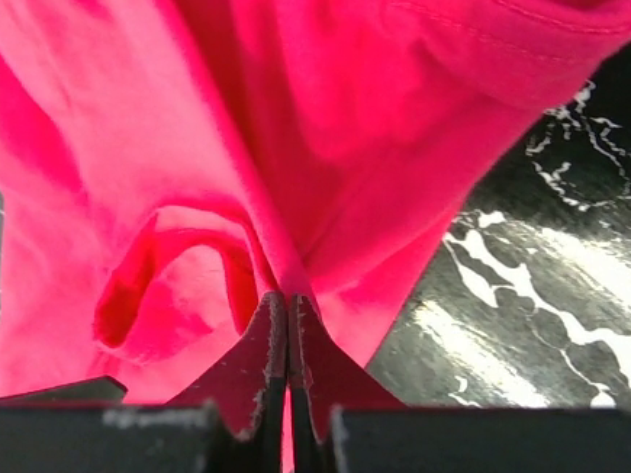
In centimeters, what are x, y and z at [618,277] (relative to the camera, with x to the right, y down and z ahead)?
(8.0, 1.1, 15.2)

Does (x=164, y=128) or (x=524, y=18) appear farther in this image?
(x=164, y=128)

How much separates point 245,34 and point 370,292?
9.1 cm

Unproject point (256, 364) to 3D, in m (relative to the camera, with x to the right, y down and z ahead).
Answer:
(-0.010, 0.022, 0.096)

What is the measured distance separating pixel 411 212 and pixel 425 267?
0.106 feet

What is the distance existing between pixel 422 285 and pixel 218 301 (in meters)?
0.075

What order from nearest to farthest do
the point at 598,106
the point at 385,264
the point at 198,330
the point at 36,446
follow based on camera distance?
1. the point at 36,446
2. the point at 598,106
3. the point at 385,264
4. the point at 198,330

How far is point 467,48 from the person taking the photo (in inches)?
5.04

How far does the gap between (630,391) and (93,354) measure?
0.879 ft

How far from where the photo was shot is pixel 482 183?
16.3cm

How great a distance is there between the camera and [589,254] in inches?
6.06

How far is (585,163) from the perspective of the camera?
0.476 feet

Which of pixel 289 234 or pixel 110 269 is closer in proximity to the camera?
pixel 289 234

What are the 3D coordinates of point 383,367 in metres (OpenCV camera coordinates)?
(0.025, 0.049, 0.213)

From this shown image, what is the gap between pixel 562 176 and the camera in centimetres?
15.0

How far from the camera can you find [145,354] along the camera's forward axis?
0.245 meters

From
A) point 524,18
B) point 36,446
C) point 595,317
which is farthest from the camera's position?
point 595,317

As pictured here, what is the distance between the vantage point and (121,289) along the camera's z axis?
0.246 m

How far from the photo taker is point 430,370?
0.661ft

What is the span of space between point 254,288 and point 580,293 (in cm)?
10.1

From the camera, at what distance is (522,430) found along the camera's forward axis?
0.034 meters

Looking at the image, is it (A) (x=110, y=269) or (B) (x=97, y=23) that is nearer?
(B) (x=97, y=23)

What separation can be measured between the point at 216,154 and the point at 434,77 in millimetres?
72
